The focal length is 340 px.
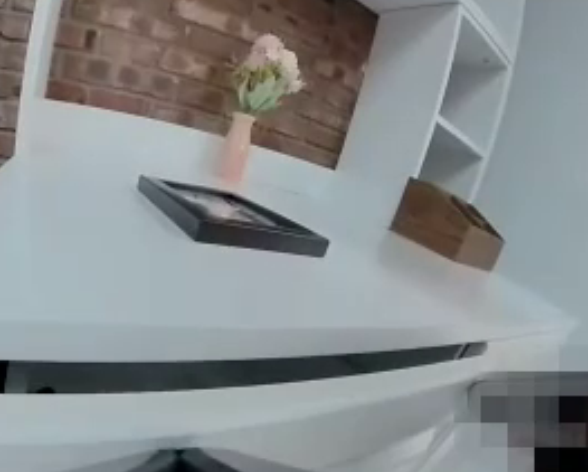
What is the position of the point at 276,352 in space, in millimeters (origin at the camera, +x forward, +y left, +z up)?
(134, 6, -47)

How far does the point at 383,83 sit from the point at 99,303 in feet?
2.853

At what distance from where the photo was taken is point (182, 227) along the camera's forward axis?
220 millimetres

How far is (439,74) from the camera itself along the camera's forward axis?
715 millimetres

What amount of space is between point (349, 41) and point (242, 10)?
0.325 m

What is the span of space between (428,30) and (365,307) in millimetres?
776

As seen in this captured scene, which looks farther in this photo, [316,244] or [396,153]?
[396,153]

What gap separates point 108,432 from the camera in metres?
0.083

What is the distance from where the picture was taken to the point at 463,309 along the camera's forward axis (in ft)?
1.005

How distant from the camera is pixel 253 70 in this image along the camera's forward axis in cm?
65.9

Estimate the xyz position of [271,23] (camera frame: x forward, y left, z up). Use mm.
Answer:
(773, 25, 504)

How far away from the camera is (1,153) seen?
506 millimetres

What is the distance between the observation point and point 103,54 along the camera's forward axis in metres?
0.578

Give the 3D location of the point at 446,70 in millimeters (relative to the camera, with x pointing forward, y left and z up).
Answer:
(706, -327, 338)

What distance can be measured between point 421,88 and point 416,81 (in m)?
0.022

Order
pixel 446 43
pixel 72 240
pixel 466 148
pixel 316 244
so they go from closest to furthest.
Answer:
pixel 72 240
pixel 316 244
pixel 446 43
pixel 466 148

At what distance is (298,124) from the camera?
2.985ft

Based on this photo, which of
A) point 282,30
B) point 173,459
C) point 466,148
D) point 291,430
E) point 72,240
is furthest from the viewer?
point 466,148

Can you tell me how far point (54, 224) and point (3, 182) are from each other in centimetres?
10.9

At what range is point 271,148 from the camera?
34.84 inches

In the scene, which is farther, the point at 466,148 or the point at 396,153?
the point at 466,148

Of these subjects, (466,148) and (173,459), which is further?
(466,148)
